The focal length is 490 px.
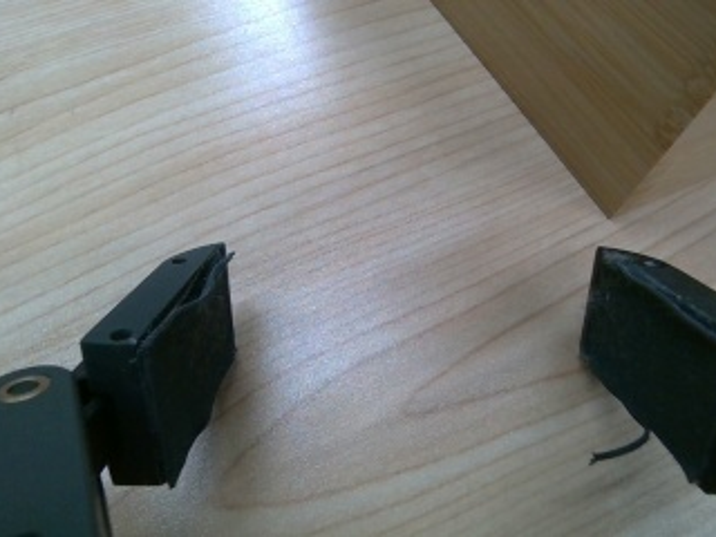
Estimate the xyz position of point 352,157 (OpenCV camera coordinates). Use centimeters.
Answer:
(-0.1, -2.9, 12.7)

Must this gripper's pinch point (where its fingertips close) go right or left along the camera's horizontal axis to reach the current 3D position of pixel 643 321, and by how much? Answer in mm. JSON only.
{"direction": "right", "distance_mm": 34}

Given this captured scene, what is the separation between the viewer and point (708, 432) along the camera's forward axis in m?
0.06

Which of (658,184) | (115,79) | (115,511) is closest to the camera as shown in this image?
(115,511)

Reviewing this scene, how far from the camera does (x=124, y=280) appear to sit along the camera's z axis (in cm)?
11.2

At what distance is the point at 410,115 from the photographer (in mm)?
133

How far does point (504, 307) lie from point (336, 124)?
0.217ft

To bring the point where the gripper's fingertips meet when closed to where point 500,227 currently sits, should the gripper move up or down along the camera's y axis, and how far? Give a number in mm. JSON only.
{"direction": "up", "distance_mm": 18}

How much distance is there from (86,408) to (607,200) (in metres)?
0.11

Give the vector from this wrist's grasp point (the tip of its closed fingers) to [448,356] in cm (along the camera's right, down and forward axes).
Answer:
(0.9, 1.1, -1.1)

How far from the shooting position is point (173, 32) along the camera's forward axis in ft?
0.49

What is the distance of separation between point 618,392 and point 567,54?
7.7 cm

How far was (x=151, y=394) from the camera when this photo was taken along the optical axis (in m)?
0.06

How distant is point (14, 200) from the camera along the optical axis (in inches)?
4.77

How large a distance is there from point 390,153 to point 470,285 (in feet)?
0.14

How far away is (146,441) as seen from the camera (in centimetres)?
6.5

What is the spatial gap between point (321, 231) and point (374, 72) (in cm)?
5.5

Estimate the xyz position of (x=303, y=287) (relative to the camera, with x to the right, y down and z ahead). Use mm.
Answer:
(-12, 4, 111)

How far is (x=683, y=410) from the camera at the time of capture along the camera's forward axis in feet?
0.22

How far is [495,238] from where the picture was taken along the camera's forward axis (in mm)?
116

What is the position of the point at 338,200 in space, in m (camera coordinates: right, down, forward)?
(-0.005, -0.017, 0.121)

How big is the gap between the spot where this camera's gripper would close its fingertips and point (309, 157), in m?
0.04

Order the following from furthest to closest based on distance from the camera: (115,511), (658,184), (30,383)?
(658,184), (115,511), (30,383)

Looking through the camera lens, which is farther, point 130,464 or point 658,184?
point 658,184

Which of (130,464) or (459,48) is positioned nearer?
(130,464)

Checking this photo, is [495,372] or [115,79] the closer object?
[495,372]

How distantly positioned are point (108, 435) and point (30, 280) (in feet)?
0.22
